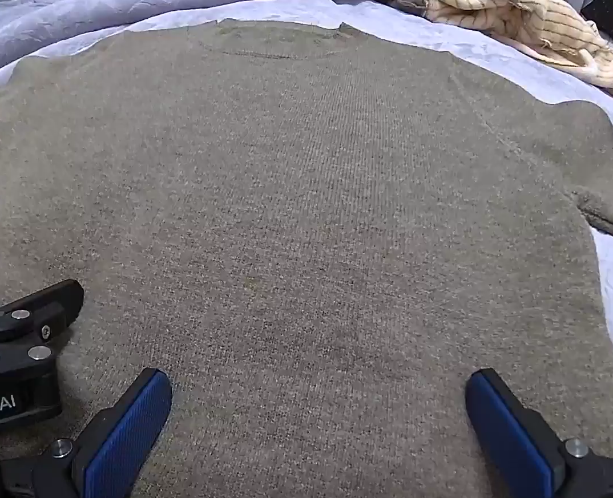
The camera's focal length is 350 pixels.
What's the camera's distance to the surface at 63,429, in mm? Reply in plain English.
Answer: The camera sees the surface at 63,429 at a depth of 81 mm.
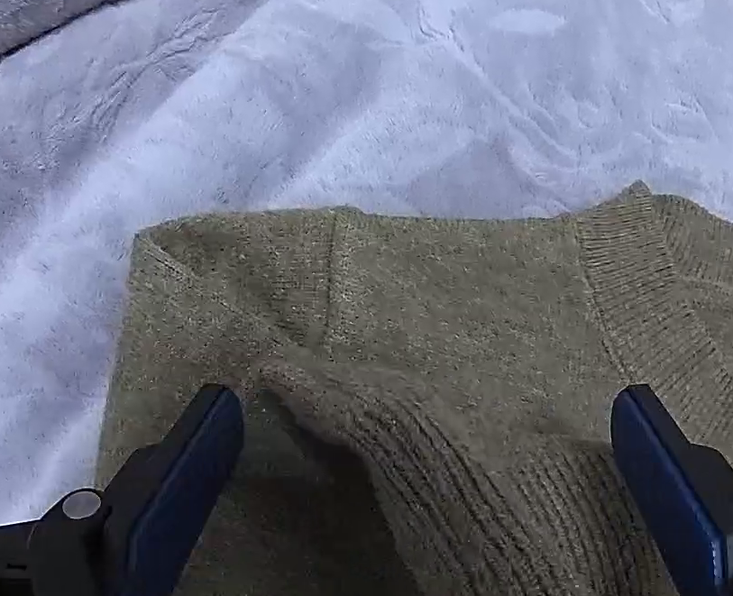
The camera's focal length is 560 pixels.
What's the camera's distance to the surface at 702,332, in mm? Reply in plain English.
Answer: The camera sees the surface at 702,332 at a depth of 155 mm.
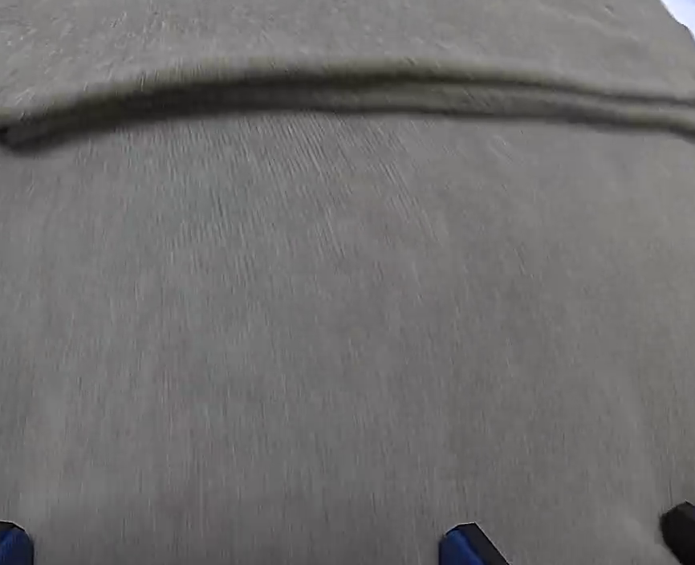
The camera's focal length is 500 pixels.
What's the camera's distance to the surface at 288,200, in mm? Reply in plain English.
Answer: The camera sees the surface at 288,200 at a depth of 136 mm.
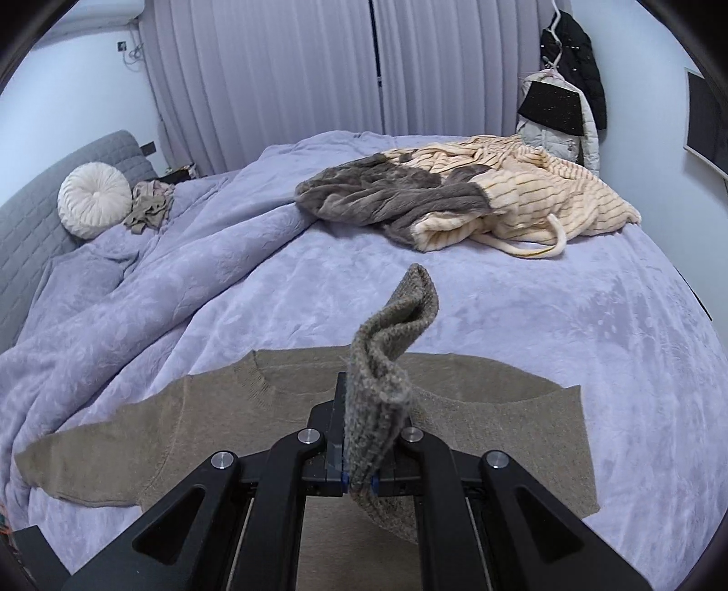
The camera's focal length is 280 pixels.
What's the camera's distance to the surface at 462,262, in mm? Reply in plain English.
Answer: The camera sees the surface at 462,262 at a depth of 397 mm.
